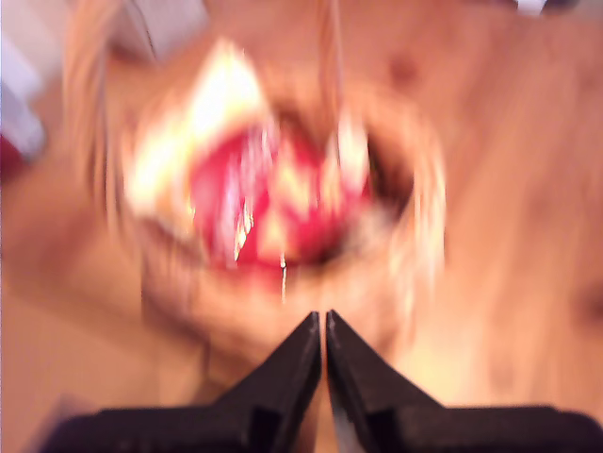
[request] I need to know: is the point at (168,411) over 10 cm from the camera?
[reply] No.
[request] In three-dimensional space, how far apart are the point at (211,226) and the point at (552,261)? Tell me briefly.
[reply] 25.7 cm
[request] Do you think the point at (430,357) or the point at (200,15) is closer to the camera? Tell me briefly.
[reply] The point at (430,357), I think.
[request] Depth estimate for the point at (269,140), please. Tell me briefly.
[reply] Estimated at 28.1 cm.
